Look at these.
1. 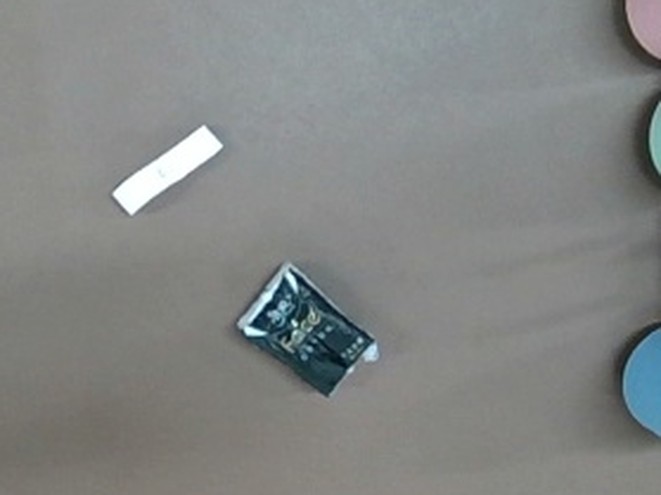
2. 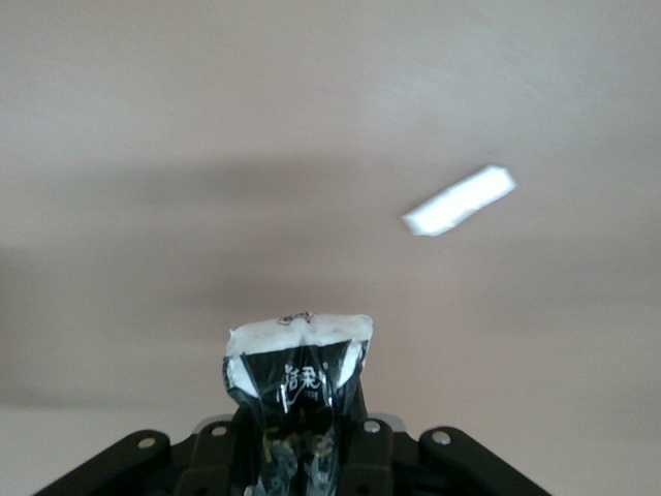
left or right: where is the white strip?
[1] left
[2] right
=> 2
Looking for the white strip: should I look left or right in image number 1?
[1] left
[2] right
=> 1
